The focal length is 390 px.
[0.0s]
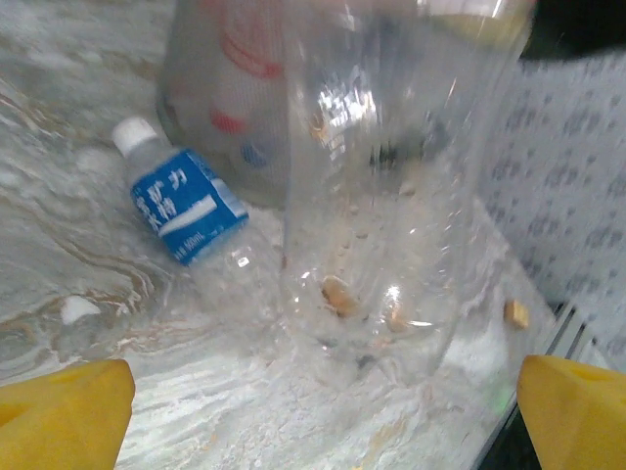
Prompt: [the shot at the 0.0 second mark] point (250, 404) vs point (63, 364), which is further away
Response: Point (250, 404)

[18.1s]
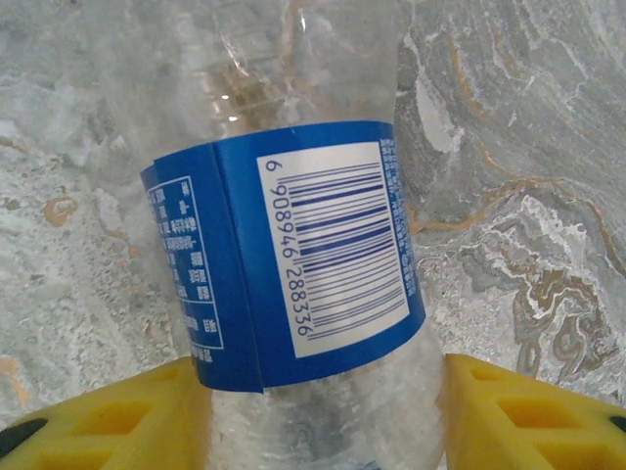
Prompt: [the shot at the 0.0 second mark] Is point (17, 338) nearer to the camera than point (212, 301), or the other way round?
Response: Point (17, 338)

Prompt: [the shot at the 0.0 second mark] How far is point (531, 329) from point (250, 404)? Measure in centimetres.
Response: 45 centimetres

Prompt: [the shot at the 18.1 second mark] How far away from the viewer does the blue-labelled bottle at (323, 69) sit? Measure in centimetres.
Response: 12 centimetres

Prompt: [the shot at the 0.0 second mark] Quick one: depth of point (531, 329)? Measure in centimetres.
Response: 55 centimetres

